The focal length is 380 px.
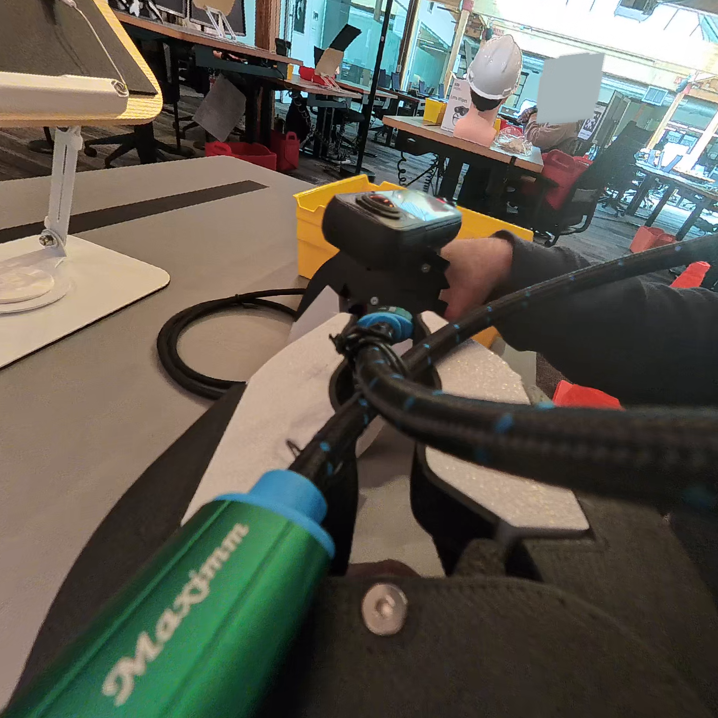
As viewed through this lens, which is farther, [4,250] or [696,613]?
[4,250]

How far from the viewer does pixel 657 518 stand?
0.197 feet

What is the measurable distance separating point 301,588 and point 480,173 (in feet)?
7.114

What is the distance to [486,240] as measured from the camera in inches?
11.78

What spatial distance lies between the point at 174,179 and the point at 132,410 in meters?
0.573

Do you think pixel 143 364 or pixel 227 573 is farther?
pixel 143 364

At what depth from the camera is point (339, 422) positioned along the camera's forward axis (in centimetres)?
8.3

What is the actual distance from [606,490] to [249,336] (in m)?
0.374

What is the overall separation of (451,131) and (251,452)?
215.4 centimetres

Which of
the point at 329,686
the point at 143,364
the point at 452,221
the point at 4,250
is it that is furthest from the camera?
the point at 4,250

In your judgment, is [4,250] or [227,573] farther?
[4,250]

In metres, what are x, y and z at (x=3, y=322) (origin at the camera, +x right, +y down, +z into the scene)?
(-0.291, -0.032, 0.335)

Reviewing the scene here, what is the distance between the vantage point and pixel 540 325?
0.332m

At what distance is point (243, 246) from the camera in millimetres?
542

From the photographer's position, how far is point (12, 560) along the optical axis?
0.687ft

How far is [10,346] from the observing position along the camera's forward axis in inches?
12.49

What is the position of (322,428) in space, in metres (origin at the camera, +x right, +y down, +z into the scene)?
(-0.007, 0.014, 0.082)

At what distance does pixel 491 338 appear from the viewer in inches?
17.63

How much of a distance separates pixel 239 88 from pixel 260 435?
158.51 inches

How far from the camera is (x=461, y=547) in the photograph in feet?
0.232

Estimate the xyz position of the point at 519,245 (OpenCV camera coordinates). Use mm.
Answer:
(135, -96, 300)

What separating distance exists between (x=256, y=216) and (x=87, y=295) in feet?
1.075

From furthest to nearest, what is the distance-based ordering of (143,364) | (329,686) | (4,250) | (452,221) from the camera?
1. (4,250)
2. (143,364)
3. (452,221)
4. (329,686)
